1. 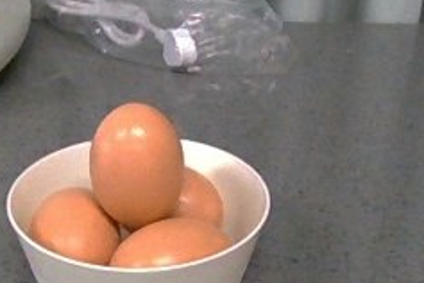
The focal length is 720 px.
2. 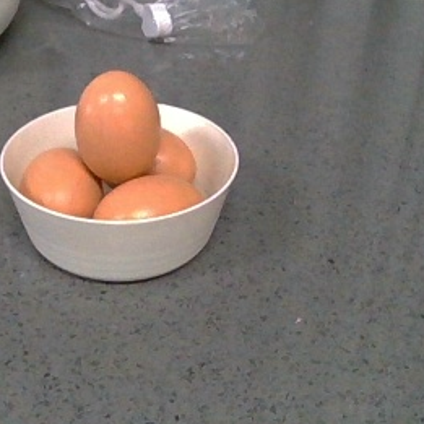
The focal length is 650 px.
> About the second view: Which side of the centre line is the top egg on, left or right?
left
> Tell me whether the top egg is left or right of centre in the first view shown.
left
